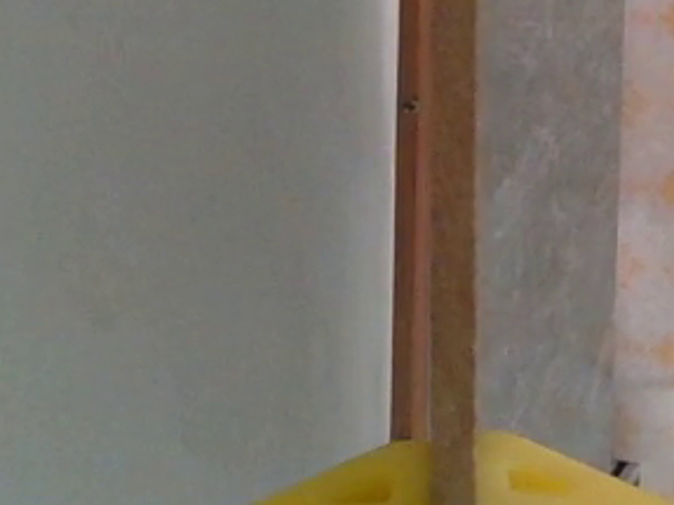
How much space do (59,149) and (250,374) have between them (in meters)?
0.109

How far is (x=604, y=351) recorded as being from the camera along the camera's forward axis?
68.7cm

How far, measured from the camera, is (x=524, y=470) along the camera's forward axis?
84 mm

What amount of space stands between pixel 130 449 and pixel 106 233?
0.202ft

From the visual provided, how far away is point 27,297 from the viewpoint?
0.234 m

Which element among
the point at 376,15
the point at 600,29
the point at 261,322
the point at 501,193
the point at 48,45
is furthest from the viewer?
the point at 600,29

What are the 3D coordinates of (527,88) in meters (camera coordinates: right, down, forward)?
(0.105, -0.091, 0.498)

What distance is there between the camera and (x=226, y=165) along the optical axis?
0.290 metres

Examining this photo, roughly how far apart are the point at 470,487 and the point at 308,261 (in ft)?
0.878

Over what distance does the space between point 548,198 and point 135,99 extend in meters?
0.343

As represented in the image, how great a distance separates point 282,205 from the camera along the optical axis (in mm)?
318

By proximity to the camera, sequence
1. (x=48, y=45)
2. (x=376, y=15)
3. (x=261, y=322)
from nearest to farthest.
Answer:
(x=48, y=45) < (x=261, y=322) < (x=376, y=15)

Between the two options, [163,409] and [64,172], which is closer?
[64,172]

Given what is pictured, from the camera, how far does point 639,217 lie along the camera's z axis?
30.48 inches

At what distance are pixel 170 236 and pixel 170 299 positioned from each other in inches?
0.72

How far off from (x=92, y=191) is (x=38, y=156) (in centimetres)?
2.0

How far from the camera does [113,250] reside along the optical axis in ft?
0.838

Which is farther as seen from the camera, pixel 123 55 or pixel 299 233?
pixel 299 233

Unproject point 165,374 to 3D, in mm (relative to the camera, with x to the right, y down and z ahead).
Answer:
(-48, 34, 279)

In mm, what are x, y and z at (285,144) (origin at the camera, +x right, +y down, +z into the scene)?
(-17, -37, 315)

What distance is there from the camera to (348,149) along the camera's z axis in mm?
349

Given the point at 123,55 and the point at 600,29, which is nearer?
the point at 123,55

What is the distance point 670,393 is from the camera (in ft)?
2.592
